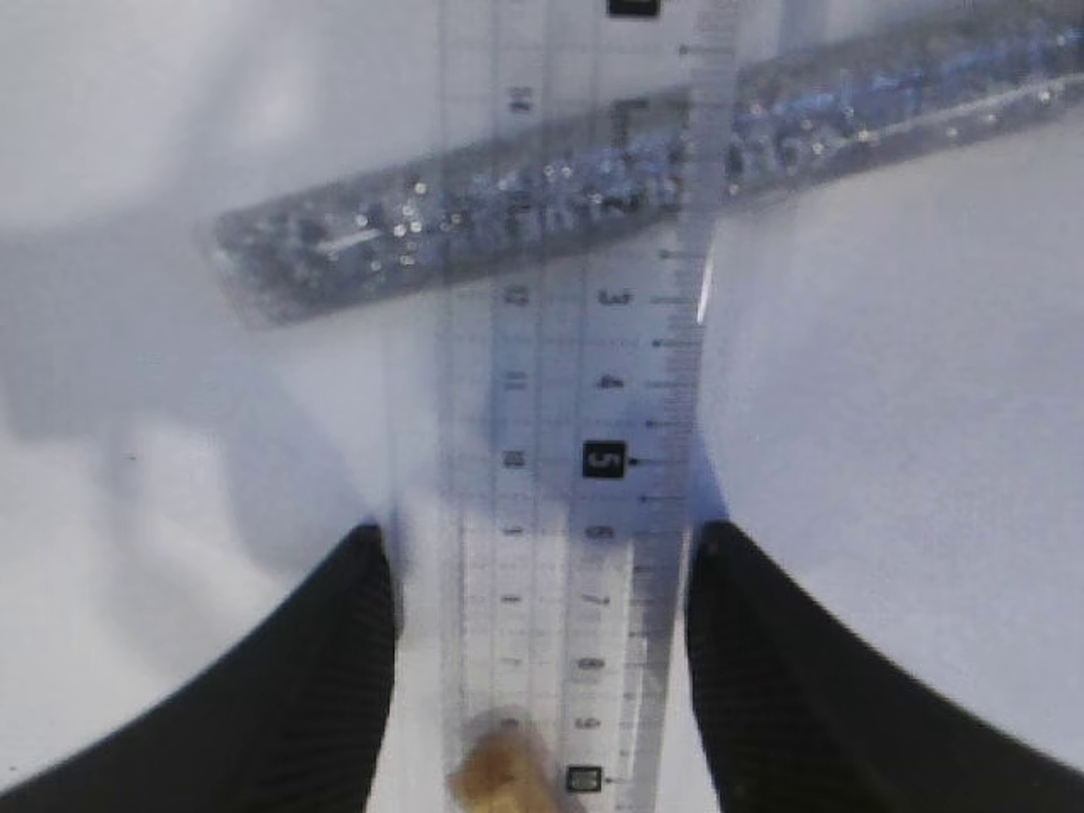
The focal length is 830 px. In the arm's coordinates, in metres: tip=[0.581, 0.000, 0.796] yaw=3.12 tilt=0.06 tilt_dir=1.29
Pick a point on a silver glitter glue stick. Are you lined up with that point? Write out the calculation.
Silver glitter glue stick: at (646, 171)
Where the gripper would land: (537, 548)
Error right in the image ≈ 0.012 m
Error up in the image ≈ 0.055 m
Image right, in the arm's axes = (cos(yaw), sin(yaw)) = (cos(3.12), sin(3.12)) = (-1.000, 0.022)
Image up, in the arm's axes = (-sin(yaw), cos(yaw)) = (-0.022, -1.000)
Move = error right × image right + error up × image up = 0.012 × (-1.000, 0.022) + 0.055 × (-0.022, -1.000) = (-0.013, -0.055) m
Target = tip + move = (0.581, 0.000) + (-0.013, -0.055) = (0.568, -0.055) m
Distance to move = √((-0.013)² + (-0.055)²) = 0.057 m
Lined up (within 0.02 m)? 0.057 ≥ 0.02, so no
